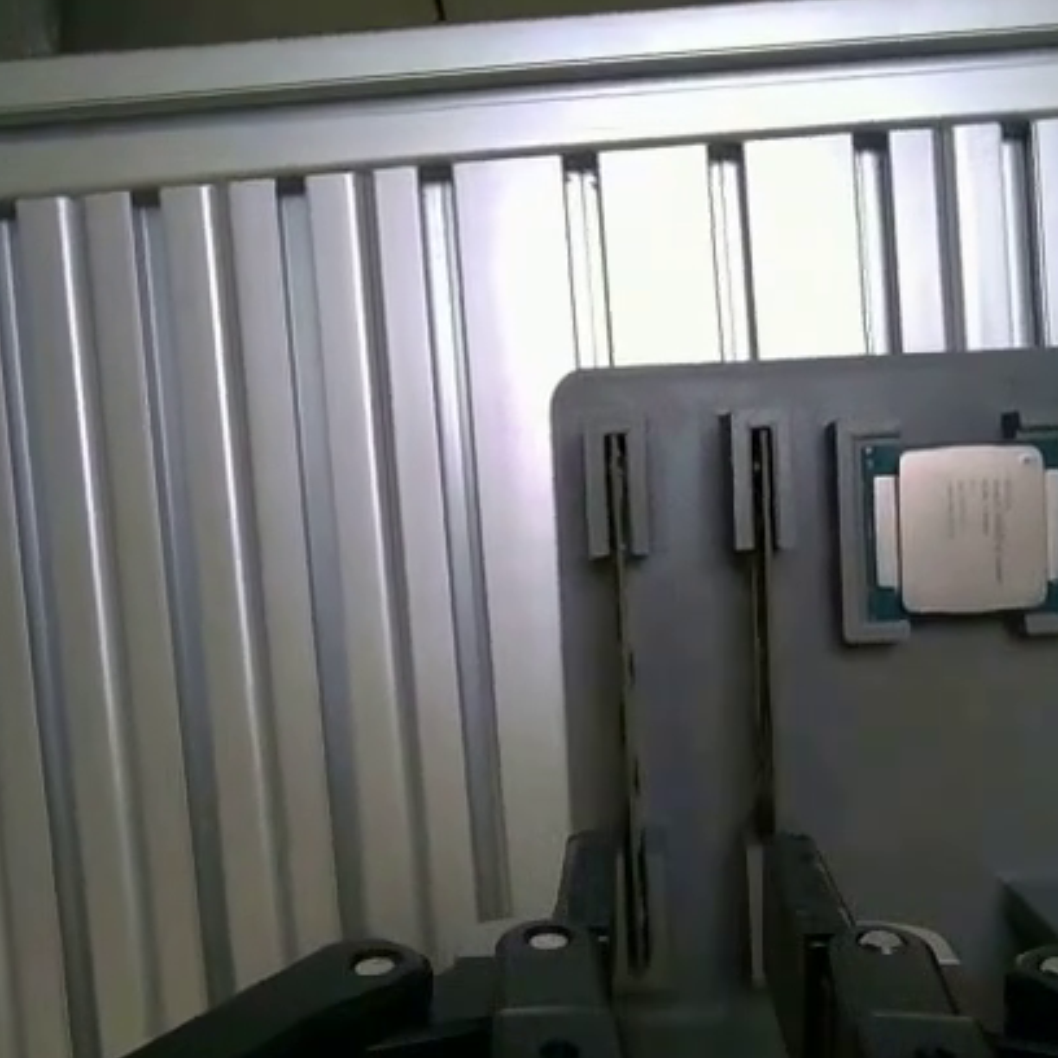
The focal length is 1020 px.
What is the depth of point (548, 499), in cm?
28.0
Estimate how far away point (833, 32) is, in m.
0.27
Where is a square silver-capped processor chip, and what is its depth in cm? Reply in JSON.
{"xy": [976, 496], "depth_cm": 25.8}
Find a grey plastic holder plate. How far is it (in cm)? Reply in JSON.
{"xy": [963, 755], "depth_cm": 27.5}
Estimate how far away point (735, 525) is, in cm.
25.1
